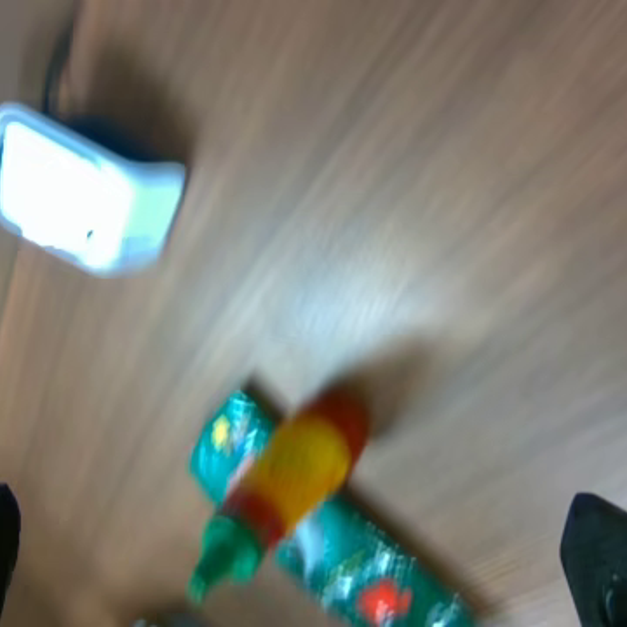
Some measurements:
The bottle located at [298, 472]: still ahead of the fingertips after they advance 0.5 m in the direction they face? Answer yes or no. no
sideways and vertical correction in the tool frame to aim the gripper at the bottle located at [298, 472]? right by 0.003 m / down by 0.174 m
